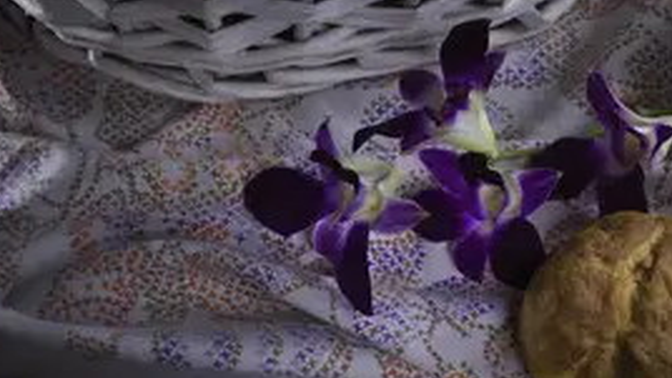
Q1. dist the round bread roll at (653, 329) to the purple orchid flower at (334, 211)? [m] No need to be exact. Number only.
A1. 0.11

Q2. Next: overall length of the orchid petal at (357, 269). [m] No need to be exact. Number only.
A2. 0.03

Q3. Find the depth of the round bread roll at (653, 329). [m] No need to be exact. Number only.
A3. 0.75

